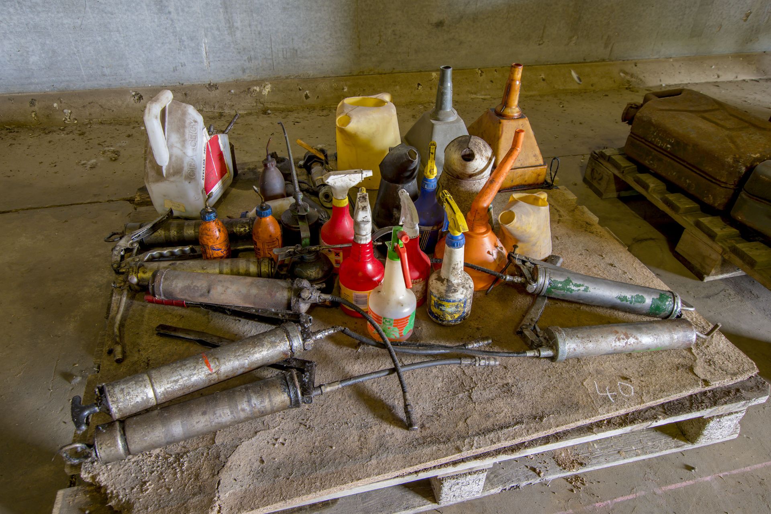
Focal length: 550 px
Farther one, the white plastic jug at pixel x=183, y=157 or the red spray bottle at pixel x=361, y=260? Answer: the white plastic jug
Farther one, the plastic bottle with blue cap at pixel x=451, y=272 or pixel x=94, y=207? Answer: pixel x=94, y=207
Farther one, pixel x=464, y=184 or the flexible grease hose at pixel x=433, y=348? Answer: pixel x=464, y=184
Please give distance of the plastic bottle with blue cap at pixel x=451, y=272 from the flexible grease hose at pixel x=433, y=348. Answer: approx. 12.6 centimetres
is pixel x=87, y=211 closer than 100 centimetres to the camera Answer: no
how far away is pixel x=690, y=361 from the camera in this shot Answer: approx. 92.1 centimetres
